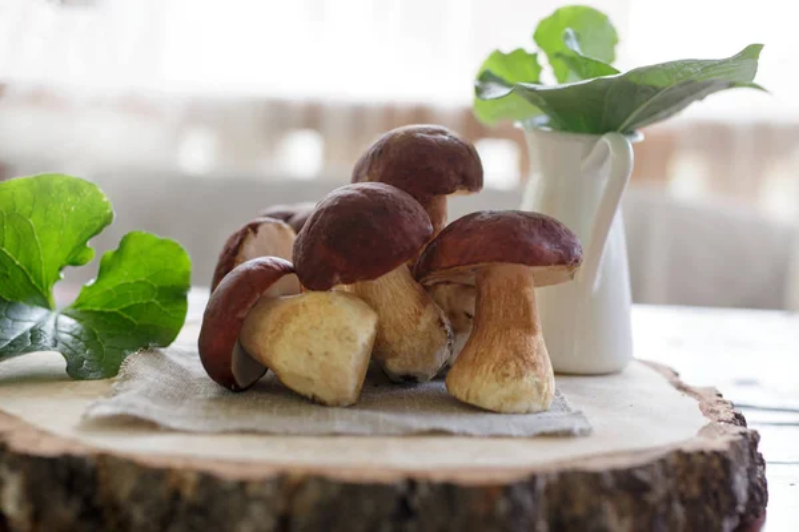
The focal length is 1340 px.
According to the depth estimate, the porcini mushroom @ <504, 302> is 692 millimeters from the camera.
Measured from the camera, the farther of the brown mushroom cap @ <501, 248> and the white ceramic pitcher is the white ceramic pitcher.
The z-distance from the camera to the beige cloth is 637 millimeters.
